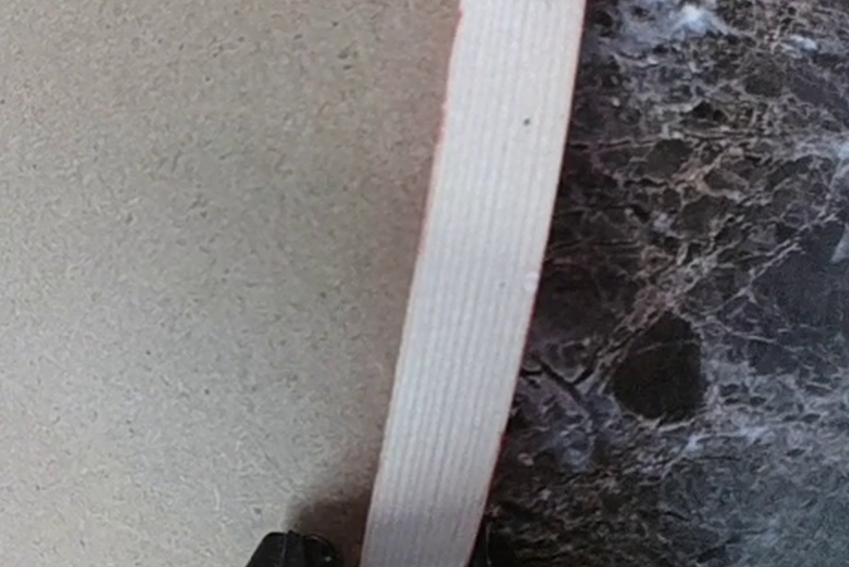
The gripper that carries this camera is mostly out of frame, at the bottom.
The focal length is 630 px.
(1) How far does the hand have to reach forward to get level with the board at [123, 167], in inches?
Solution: About 1.4 inches
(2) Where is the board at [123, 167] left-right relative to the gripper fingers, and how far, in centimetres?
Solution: Left 4.5 centimetres
